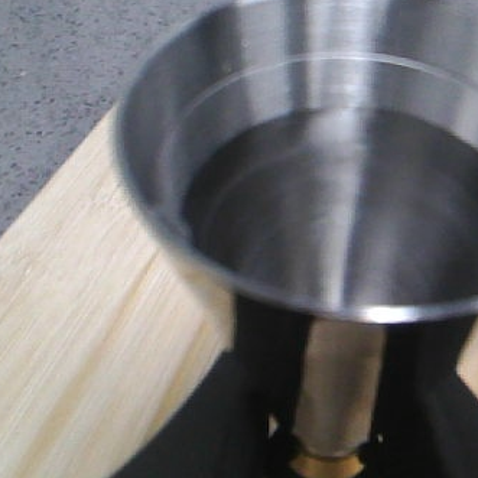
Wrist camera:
Which way does the jigger travel if it's shoved outward, away from the photo's middle, right or left?
right
If the jigger were knocked straight sideways toward the closer of the photo's left and right edges, which edge would it head for, left or right?
right
